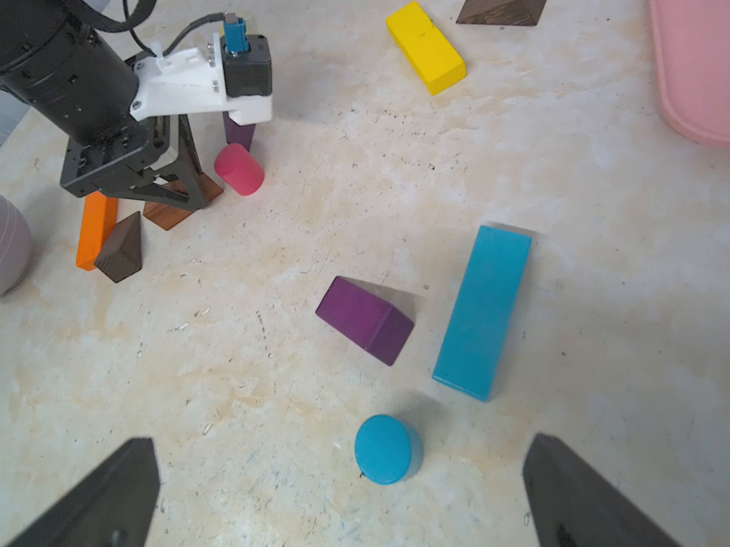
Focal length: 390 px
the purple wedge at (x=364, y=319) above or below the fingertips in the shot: above
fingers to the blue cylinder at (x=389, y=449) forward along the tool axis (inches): 2.4
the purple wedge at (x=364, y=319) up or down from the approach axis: down
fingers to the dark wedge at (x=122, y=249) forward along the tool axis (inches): 8.8
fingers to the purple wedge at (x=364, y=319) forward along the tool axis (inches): 4.8
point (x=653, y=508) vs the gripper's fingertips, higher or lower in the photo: lower
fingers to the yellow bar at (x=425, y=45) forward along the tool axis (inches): 10.7
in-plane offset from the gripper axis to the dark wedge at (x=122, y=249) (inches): 7.6 left, then 3.1 down
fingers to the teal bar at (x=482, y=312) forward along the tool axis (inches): 4.4
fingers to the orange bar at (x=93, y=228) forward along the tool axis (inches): 10.4
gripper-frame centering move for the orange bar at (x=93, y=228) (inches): 9.5 left, then 3.1 down
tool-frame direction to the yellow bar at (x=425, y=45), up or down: up
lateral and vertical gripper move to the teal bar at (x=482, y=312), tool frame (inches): 3.0 right, then 1.9 down
